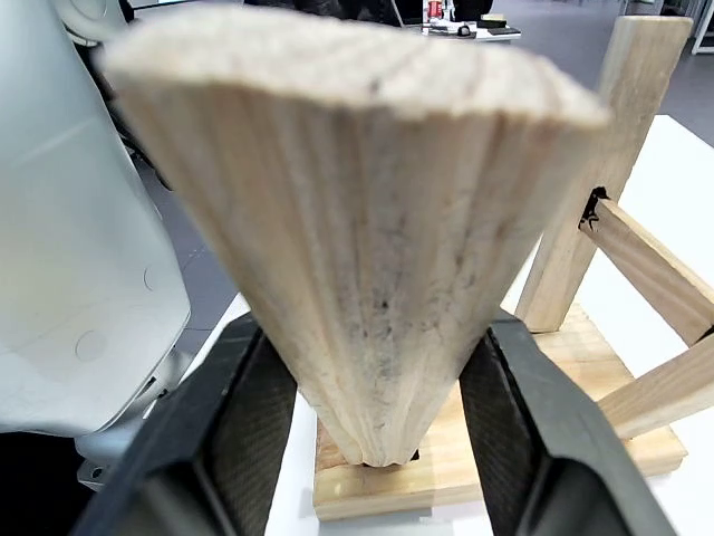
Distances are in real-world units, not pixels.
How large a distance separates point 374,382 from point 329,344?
17 millimetres

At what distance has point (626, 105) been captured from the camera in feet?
0.576

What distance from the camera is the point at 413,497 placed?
8.15 inches

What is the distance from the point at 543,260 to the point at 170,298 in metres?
0.312

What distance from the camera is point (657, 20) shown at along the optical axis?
15.1cm

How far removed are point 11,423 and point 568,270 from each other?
38.7 centimetres

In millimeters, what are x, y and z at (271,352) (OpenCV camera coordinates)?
(-20, 14, 71)

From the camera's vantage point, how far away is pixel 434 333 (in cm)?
6.2

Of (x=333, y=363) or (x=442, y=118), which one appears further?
(x=333, y=363)

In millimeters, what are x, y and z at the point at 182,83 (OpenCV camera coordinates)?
(-19, -21, 35)

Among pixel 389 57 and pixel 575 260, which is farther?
pixel 575 260

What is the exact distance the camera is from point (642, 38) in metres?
0.156

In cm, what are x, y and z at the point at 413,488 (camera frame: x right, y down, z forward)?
(2.9, 12.4, 20.6)

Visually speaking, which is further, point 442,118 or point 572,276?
point 572,276

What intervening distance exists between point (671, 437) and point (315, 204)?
29.0 centimetres

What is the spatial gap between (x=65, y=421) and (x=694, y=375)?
0.366 metres

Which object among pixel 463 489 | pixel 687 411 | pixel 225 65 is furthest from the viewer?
pixel 463 489

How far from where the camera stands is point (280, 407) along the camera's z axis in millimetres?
75

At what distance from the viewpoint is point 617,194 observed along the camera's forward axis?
0.208 m

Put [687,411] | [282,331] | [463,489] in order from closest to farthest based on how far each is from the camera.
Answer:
[282,331] < [687,411] < [463,489]

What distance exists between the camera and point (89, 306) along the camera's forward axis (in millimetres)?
238

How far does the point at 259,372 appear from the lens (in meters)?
0.066

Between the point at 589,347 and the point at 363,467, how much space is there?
0.200 meters
